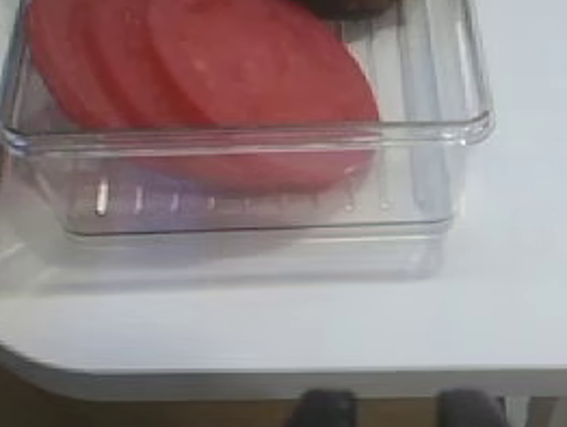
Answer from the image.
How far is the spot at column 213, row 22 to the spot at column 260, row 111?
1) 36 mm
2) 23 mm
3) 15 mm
1)
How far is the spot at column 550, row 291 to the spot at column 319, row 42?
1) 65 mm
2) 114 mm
2)
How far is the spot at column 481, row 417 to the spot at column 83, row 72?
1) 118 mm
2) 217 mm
2)
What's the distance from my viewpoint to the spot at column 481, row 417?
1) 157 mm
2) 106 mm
2)
